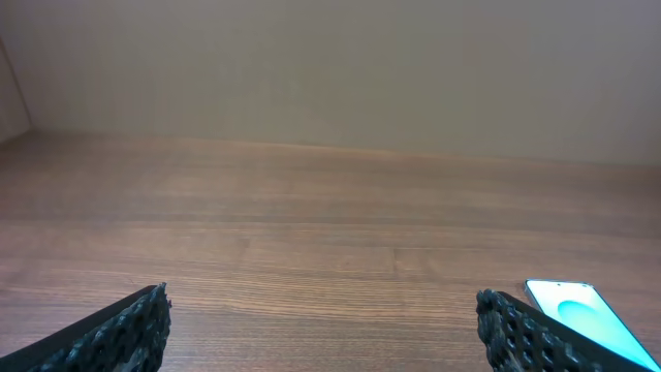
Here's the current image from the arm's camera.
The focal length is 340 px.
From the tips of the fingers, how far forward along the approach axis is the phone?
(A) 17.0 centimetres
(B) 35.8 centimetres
(A) 17.0 centimetres
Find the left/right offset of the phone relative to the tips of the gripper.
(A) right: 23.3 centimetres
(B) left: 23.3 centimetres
(A) right: 23.3 centimetres
